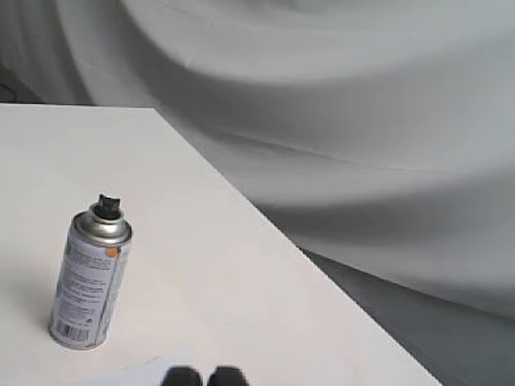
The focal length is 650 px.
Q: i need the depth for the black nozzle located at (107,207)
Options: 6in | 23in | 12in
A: 23in
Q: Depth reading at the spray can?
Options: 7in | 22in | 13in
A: 22in
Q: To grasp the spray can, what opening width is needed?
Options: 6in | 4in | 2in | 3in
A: 2in
